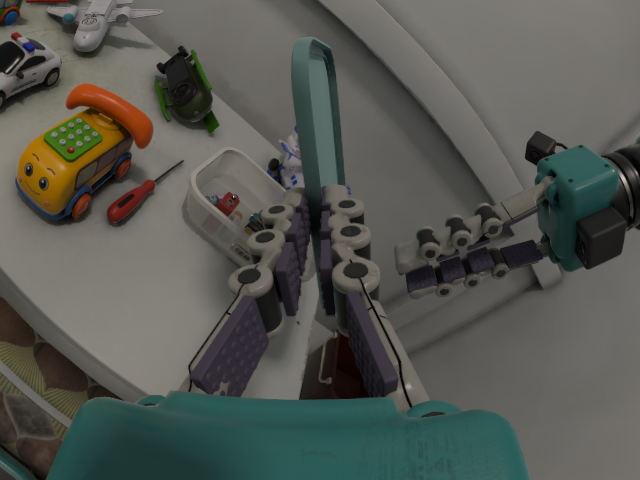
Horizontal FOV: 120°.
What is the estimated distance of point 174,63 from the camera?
1.291 feet

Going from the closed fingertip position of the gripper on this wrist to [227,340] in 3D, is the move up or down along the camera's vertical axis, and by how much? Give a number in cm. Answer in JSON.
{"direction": "down", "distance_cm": 3.6}

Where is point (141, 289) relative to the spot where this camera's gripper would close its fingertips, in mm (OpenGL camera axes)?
(-153, -52, -82)

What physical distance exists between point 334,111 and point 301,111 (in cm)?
13.6

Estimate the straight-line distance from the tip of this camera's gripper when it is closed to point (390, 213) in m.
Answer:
0.575

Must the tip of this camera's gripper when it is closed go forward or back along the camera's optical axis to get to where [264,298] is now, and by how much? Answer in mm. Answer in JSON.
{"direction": "back", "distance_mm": 56}

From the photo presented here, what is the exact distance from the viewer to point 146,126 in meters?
0.238

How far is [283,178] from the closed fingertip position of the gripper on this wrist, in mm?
334

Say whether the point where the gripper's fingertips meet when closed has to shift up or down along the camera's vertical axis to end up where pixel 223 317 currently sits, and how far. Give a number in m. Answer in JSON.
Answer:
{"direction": "down", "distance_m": 0.031}

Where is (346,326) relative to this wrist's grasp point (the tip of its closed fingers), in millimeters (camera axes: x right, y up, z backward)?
(11, -38, 52)

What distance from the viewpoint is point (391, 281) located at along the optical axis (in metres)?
0.810

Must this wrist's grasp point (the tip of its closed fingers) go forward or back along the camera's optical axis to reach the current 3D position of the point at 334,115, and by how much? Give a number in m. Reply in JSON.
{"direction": "forward", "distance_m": 0.102}

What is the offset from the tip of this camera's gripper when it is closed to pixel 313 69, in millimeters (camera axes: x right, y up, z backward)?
(-2, 93, -15)

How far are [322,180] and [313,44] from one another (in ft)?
0.285

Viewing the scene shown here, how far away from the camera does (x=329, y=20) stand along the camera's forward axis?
0.480 meters

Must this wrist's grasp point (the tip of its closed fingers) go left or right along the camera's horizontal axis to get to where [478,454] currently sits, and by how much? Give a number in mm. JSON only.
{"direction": "right", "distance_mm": 24}

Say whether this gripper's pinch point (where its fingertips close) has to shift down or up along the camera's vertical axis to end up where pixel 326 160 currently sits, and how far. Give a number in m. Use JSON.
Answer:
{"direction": "up", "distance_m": 0.046}

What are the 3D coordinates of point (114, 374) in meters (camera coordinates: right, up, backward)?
(-0.155, -0.101, -0.179)

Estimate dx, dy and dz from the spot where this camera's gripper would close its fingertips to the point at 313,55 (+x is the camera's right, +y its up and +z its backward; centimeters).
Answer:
(-0.2, 10.4, -1.6)
